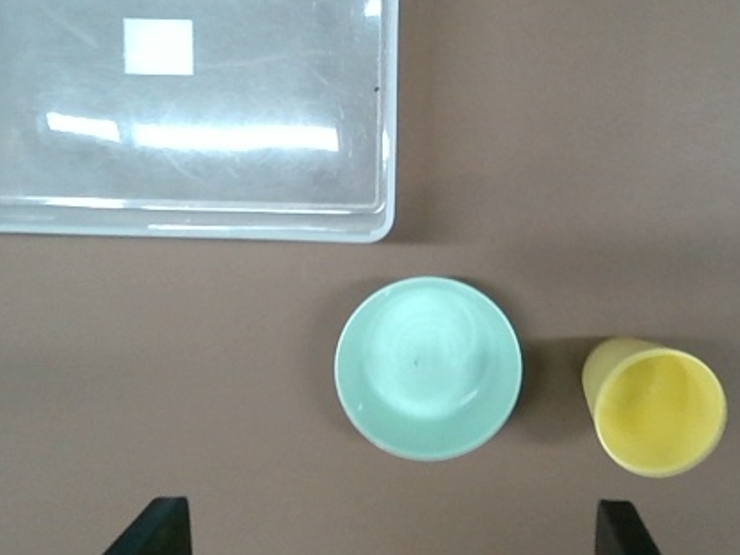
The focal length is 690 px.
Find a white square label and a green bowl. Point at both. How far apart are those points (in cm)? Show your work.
White square label: pixel (155, 45), depth ≈ 45.7 cm
Green bowl: pixel (427, 353), depth ≈ 48.6 cm
Gap in the image plane ≈ 27.6 cm
Depth gap = 48.6 − 45.7 = 2.9 cm
Total distance = √(gap in the image plane² + depth gap²) = √(27.6² + 2.9²) = 27.8 cm
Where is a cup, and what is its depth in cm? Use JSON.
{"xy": [657, 404], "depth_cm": 45.9}
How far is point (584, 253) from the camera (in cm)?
47.7
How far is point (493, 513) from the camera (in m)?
0.503
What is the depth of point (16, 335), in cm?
48.2
